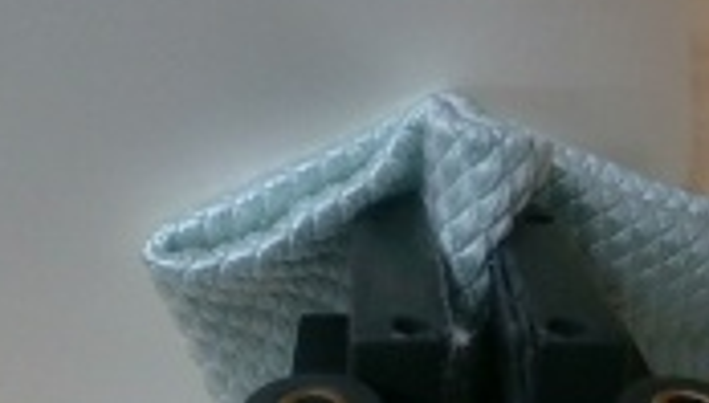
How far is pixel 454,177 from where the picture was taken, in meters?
0.097 m
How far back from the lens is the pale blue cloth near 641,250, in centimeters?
10.9 cm
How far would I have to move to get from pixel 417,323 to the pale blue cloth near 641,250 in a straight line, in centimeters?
4.2 cm
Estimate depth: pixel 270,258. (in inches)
3.9 in
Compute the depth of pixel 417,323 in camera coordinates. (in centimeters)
7.9 cm
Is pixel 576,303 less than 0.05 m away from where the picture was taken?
No
